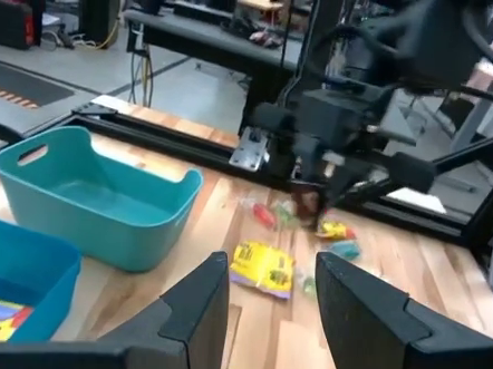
How distant is the yellow packet located at (260, 268) from the gripper fingertips, in cm? No need to be exact.
Answer:
approx. 34 cm
